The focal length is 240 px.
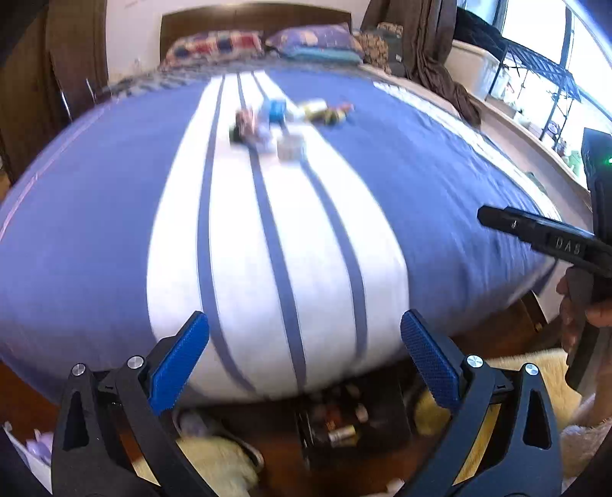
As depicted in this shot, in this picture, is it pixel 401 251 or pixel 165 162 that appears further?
pixel 165 162

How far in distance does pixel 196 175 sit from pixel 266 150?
9.1 cm

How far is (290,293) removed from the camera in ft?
0.522

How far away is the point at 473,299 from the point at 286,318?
20.6cm

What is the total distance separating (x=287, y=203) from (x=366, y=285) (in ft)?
0.312

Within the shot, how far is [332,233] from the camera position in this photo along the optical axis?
18.4 cm

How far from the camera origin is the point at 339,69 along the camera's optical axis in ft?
3.355

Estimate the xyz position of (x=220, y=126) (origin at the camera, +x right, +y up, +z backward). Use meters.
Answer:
(-0.134, 0.187, -0.315)

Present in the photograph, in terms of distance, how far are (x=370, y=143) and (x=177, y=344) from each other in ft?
1.090

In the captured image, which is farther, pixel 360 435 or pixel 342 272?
pixel 360 435

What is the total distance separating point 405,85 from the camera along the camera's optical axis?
103.1 cm

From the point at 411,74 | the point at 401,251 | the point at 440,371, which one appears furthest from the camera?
the point at 411,74

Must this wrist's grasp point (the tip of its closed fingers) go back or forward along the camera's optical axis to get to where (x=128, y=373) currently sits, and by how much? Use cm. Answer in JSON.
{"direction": "back", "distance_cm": 7.7}

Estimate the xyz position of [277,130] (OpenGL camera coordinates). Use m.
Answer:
(-0.043, 0.169, -0.311)

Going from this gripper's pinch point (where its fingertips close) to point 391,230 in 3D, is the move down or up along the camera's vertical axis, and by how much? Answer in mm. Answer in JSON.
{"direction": "up", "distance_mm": 49}

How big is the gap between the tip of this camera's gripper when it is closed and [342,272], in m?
0.050

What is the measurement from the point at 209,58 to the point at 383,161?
1424 mm

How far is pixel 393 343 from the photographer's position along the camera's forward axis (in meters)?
0.196

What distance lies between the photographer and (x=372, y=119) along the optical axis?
40.1cm

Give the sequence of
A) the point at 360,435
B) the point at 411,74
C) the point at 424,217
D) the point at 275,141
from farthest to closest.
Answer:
the point at 411,74 > the point at 360,435 > the point at 275,141 > the point at 424,217

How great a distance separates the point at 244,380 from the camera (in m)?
0.170

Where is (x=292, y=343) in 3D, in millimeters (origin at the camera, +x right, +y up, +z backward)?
(-11, -70, -162)

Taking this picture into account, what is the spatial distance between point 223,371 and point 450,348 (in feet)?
0.523

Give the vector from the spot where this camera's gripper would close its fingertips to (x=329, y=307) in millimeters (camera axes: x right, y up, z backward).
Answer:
(16, -8, -35)

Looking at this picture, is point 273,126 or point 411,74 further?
point 411,74

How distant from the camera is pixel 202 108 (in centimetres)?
38.7

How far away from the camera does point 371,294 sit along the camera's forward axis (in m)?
0.173
